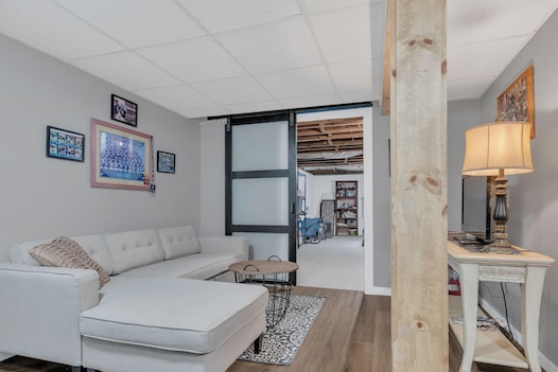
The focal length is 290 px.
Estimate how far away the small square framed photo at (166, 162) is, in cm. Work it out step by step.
Edge pixels: (166, 151), (166, 173)
Real size ≈ 27.7 cm
Size in the image = 173 − 151 = 22 px
Depth = focal length × real size ÷ size in the image = 290 × 27.7 ÷ 22 = 365.1 cm
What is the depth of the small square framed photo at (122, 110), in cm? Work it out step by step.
Edge pixels: (112, 93), (136, 127)
Real size ≈ 43.5 cm
Size in the image = √((136 − 112)² + (127 − 93)²) = 42 px
Depth = focal length × real size ÷ size in the image = 290 × 43.5 ÷ 42 = 300.4 cm
